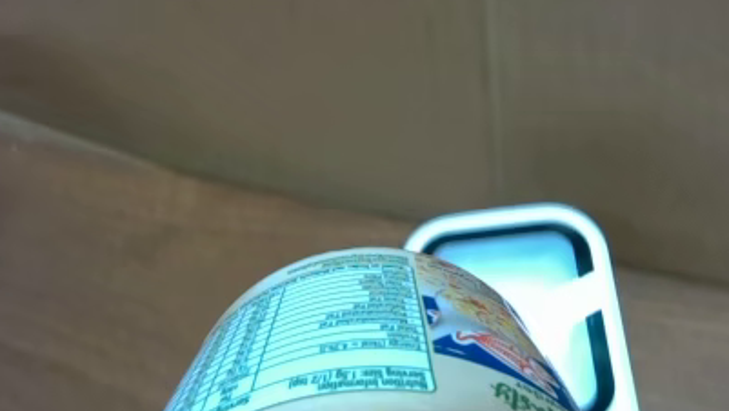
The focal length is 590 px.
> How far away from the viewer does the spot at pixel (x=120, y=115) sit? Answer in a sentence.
The distance from the camera to the spot at pixel (x=120, y=115) is 50.2 cm.
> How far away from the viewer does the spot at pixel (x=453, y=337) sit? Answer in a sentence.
The distance from the camera to the spot at pixel (x=453, y=337) is 7.9 cm.
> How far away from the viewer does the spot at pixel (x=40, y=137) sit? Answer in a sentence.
The distance from the camera to the spot at pixel (x=40, y=137) is 62.1 cm.
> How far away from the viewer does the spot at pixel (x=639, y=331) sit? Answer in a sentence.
The distance from the camera to the spot at pixel (x=639, y=331) is 30.0 cm.
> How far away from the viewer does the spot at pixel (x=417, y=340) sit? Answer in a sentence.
The distance from the camera to the spot at pixel (x=417, y=340) is 7.6 cm.
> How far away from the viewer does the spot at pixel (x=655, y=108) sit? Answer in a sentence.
The distance from the camera to the spot at pixel (x=655, y=108) is 25.1 cm.
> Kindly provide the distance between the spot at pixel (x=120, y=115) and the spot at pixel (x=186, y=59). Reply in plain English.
Straight-line distance, the spot at pixel (x=120, y=115) to the spot at pixel (x=186, y=59): 13.5 cm.
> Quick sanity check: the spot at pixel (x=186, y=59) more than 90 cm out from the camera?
Nope
